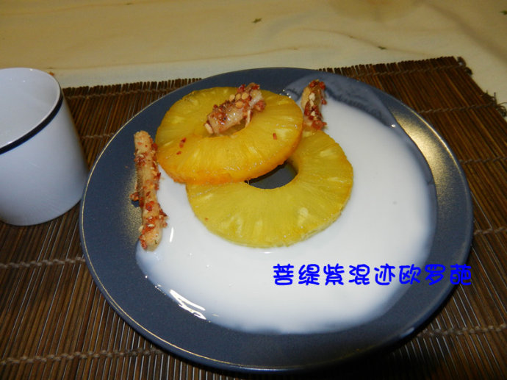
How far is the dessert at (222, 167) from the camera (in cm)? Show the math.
Opposite edges: (136, 168), (353, 168)
True size ≈ 13.1 cm
Size in the image = 353 − 136 = 217 px
Focal length ≈ 370 px
Distance from the camera = focal length × true size ÷ size in the image = 370 × 13.1 ÷ 217 = 22.3 cm
